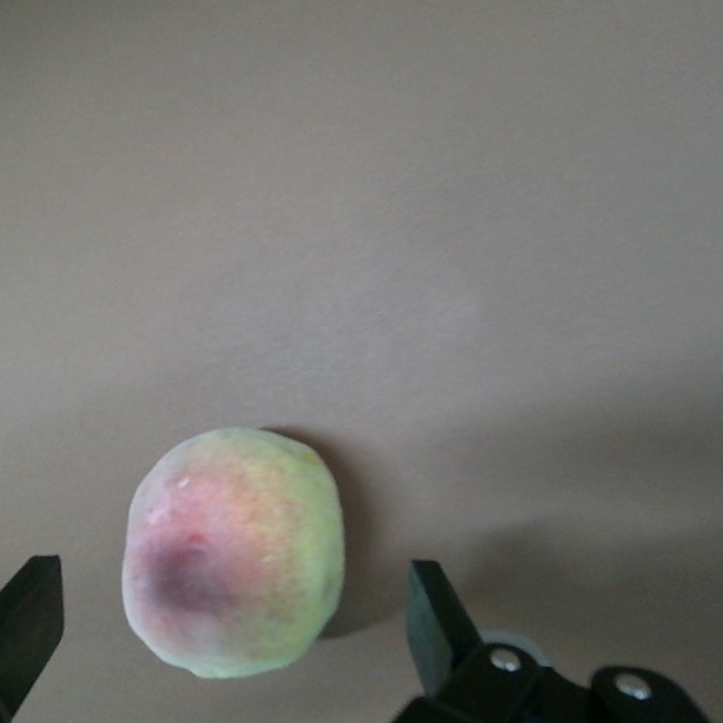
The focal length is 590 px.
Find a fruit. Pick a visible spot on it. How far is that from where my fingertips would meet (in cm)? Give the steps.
Where the fingertips would meet: at (240, 573), depth ≈ 16.4 cm
Fruit: at (233, 566), depth ≈ 16.5 cm
Forward = object depth - fingertip depth = 16.5 - 16.4 = 0.1 cm
Right of the fingertips ≈ -0.2 cm
Down from the fingertips ≈ -0.2 cm
Total distance = √(forward² + right² + down²) = √(0.1² + (-0.2)² + (-0.2)²) = 0.3 cm
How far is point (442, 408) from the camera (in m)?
0.212
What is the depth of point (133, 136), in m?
0.263
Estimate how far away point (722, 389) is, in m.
0.182
